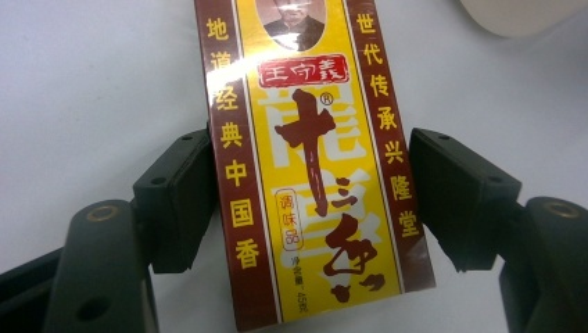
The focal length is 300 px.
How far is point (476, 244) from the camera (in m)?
0.067
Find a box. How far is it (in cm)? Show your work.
Pixel: (327, 253)
Edges: (216, 166), (404, 139)
Apparent size = √((404 − 216)² + (166 − 139)²) = 190 px
Physical size ≈ 5.2 cm
Distance from the camera = focal length × physical size / apparent size = 300 × 5.2 / 190 = 8.2 cm
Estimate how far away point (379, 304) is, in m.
0.107
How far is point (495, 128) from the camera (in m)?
0.130
